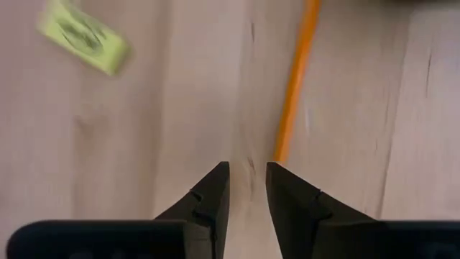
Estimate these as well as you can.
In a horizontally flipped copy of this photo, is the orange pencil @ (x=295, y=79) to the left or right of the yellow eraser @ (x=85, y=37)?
left
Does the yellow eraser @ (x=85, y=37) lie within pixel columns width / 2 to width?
no
